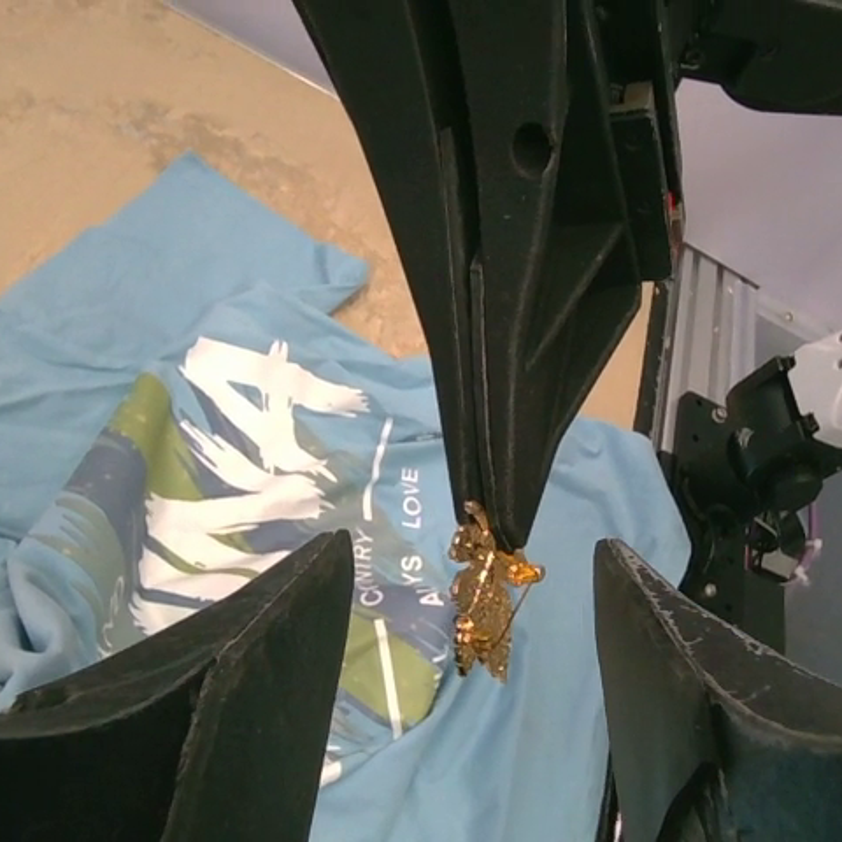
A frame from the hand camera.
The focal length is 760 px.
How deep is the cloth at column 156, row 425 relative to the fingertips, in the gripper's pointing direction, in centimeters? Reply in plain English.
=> The gripper's remaining advance to be level with the cloth at column 156, row 425 is 20.3 cm.
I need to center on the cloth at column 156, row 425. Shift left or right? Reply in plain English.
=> Aligning the TCP with the cloth at column 156, row 425 requires a shift to the left.
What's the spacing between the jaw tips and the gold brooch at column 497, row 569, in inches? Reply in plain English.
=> From the end effector fingertips to the gold brooch at column 497, row 569 it is 0.5 in.
